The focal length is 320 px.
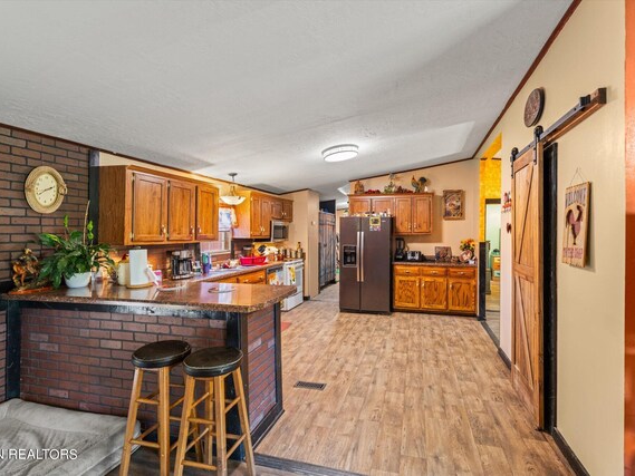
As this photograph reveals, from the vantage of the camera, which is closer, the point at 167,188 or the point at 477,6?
the point at 477,6

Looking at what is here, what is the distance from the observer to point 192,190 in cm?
419

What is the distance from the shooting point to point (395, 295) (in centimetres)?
575

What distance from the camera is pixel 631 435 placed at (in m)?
1.35

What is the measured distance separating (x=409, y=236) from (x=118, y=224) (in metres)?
4.80

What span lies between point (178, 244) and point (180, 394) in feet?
8.18

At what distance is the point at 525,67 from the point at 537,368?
2356mm

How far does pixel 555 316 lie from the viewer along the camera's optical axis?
218 cm

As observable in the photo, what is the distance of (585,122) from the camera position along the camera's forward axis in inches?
68.7

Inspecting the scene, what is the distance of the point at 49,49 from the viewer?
1695 mm

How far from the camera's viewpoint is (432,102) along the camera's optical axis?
2.98m

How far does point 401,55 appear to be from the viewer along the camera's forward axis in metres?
2.11

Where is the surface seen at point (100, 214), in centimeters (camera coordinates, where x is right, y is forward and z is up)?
(-217, 334, 24)

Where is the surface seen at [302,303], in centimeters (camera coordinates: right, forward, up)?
(-29, 657, -134)

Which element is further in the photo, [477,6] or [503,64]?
[503,64]

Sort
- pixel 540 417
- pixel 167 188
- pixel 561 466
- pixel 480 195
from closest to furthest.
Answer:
1. pixel 561 466
2. pixel 540 417
3. pixel 167 188
4. pixel 480 195

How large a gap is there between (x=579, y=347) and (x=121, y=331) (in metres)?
3.02

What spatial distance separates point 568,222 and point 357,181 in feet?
15.9

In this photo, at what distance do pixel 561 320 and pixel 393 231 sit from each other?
399 centimetres

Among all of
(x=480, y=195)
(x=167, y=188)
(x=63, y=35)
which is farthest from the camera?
(x=480, y=195)

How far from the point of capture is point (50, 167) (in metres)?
2.90

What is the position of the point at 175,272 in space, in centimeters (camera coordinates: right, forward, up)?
(-173, 403, -43)

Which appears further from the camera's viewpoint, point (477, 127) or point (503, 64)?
point (477, 127)
